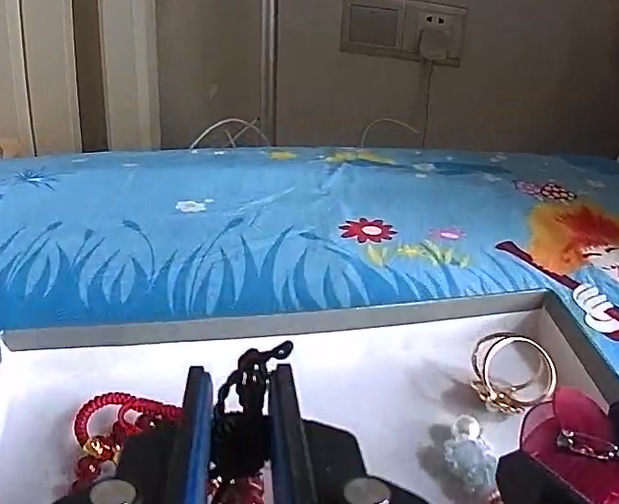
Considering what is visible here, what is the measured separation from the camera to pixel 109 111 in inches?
30.63

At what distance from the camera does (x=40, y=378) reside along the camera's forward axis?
9.56 inches

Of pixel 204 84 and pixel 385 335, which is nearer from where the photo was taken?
pixel 385 335

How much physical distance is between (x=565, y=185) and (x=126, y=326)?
16.92 inches

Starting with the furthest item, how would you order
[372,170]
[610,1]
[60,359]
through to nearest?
1. [610,1]
2. [372,170]
3. [60,359]

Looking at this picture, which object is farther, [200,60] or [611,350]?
[200,60]

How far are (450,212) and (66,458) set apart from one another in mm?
331

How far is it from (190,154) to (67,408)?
0.294 metres

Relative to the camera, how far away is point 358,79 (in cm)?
80.9

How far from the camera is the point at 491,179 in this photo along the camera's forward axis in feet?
1.635

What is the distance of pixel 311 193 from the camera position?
44.8cm

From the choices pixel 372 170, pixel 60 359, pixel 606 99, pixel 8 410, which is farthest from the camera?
pixel 606 99

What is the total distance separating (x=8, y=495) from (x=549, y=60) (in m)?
0.850

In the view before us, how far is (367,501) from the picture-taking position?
0.246ft

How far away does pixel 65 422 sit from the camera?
0.761 ft

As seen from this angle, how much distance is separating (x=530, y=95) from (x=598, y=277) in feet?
1.688

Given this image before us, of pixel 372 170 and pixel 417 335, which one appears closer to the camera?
pixel 417 335

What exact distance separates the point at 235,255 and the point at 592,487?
27.1 centimetres

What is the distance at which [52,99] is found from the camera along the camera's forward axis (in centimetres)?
78.8

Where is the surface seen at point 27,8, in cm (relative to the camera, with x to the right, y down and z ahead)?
(-40.3, -35.8, 71.2)

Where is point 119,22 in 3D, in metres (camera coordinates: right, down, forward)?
(-0.252, -0.313, 0.706)

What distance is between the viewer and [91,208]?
1.314ft

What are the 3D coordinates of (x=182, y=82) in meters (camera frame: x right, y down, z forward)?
(-0.185, -0.254, 0.817)
